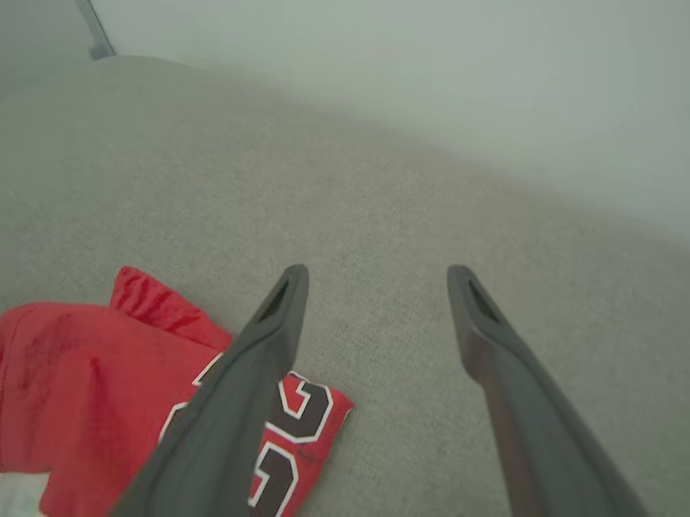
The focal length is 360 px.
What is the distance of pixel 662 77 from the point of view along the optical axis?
0.379 metres

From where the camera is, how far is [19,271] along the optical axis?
12.97 inches

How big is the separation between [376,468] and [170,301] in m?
0.185

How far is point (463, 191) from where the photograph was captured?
15.10 inches

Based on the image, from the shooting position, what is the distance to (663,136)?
16.39 inches

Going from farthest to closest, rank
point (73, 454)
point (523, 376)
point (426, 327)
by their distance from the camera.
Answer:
point (426, 327) > point (73, 454) > point (523, 376)

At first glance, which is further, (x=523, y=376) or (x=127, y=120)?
(x=127, y=120)

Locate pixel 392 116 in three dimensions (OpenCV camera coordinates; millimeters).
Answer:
(85, -256, 623)

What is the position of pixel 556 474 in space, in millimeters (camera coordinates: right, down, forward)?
(34, 35, 54)

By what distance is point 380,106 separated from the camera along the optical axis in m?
0.626

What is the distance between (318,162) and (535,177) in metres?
0.374

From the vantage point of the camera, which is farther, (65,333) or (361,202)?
(361,202)

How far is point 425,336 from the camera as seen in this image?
272 millimetres

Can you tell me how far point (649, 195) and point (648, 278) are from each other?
0.830 feet

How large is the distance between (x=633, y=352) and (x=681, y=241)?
37.5cm

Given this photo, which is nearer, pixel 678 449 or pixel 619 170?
pixel 678 449

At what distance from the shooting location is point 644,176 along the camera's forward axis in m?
0.461

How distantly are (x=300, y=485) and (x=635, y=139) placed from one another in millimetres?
562

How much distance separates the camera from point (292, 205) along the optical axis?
1.191 feet

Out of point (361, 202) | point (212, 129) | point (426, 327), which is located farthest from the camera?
point (212, 129)

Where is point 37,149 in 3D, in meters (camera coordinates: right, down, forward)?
(-0.368, -0.130, 0.435)

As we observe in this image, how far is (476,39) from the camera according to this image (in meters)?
0.466

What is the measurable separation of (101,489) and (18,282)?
0.730 feet
